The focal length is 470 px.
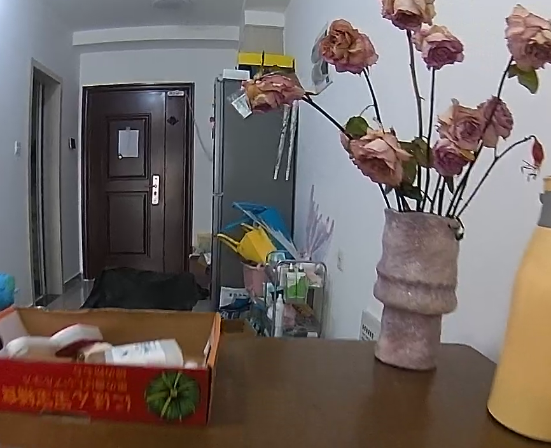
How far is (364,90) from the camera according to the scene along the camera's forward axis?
6.074 feet

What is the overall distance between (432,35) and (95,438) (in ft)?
1.97

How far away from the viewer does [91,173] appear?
477.8cm

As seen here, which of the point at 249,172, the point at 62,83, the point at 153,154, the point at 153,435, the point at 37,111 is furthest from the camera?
the point at 153,154

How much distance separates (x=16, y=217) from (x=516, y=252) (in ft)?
10.80

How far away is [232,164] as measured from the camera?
3272 mm

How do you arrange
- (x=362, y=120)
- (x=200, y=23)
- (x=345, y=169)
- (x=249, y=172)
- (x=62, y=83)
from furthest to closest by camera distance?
(x=200, y=23) > (x=62, y=83) > (x=249, y=172) > (x=345, y=169) > (x=362, y=120)

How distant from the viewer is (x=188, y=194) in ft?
16.21

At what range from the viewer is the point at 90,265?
483.4cm

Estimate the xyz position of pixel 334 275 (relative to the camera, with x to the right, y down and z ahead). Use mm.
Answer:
(277, 233, 2193)

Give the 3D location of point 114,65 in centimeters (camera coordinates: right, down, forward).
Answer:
(-160.4, -176.1, 467.4)

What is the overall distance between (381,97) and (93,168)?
3.86 m

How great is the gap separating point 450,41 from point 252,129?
9.180 ft

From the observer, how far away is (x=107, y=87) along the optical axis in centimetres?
469.9

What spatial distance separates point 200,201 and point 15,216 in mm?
2154

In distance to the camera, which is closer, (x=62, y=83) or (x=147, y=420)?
(x=147, y=420)

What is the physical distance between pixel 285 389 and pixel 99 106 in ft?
15.66

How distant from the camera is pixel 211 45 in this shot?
4779 millimetres

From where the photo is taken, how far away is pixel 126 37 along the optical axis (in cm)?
446.6

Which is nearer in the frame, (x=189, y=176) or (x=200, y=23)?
(x=200, y=23)

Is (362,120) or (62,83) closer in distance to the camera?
(362,120)

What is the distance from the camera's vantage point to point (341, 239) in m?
2.15

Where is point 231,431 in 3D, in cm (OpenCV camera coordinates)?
(-4.3, 21.8, 46.5)
